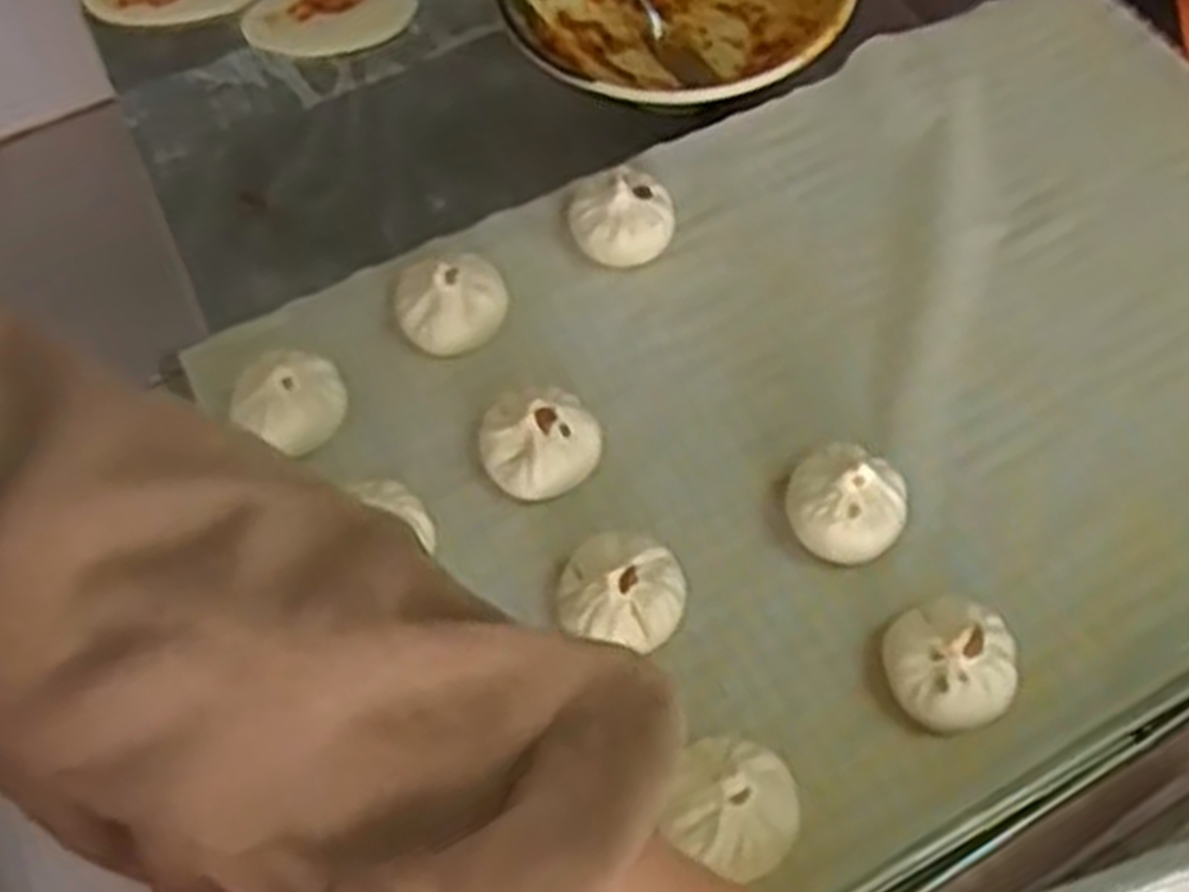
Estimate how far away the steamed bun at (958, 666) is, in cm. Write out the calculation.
Edge pixels: (880, 665), (1018, 665)
Physical size ≈ 5.8 cm
Size in pixels = 1018 - 880 = 138 px
Focal length ≈ 1330 px
Depth = focal length × physical size / size in pixels = 1330 × 5.8 / 138 = 55.9 cm
